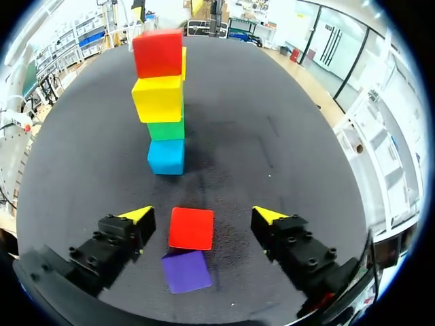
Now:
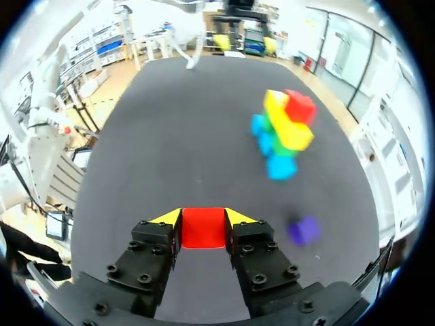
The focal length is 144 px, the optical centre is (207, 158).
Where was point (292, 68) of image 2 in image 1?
[278, 58]
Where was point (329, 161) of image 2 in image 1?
[285, 150]
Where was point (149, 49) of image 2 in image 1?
[129, 39]
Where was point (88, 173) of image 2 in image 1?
[26, 167]
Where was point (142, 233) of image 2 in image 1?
on the gripper
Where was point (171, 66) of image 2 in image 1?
[118, 53]
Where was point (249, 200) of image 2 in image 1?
[115, 202]
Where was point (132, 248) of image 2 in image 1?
on the gripper
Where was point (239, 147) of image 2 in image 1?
[128, 131]
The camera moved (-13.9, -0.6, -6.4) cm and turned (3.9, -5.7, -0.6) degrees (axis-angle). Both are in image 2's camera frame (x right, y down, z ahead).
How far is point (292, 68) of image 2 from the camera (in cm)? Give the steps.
Same point in image 1: (278, 58)
Lens distortion: too large to triangulate
Depth by eye ~ 280.8 cm
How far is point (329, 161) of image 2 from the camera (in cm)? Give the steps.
Same point in image 1: (285, 150)
Lens distortion: too large to triangulate
Depth by eye ~ 22.9 cm
